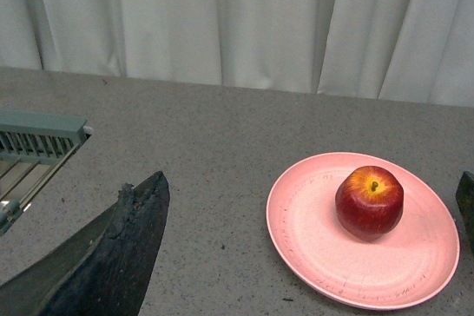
Operator: If someone accidentally deleted half the image and the apple near <369, 196> survived, which half went, right or left?
1: right
2: left
Robot: 2
Operator: Viewed in portrait after an anticlockwise quarter-turn, does the grey-green slatted rack near <37, 141> lie toward the top or bottom?
1: bottom
2: top
Robot: 1
